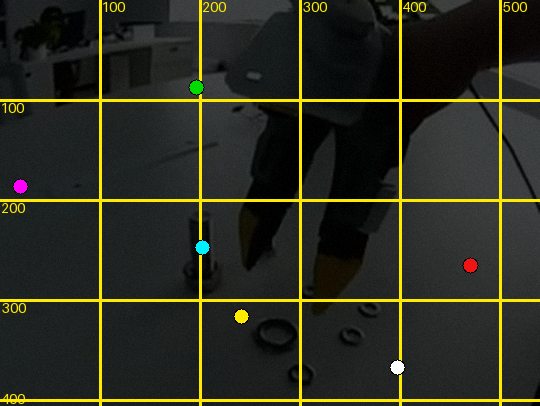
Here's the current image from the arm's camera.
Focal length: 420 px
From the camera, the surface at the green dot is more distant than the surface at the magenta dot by sixty-seven centimetres.
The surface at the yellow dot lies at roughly thirty-two centimetres from the camera.
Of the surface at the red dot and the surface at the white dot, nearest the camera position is the surface at the white dot.
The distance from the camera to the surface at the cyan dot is thirty-four centimetres.
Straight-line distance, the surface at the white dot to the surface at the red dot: twenty centimetres.
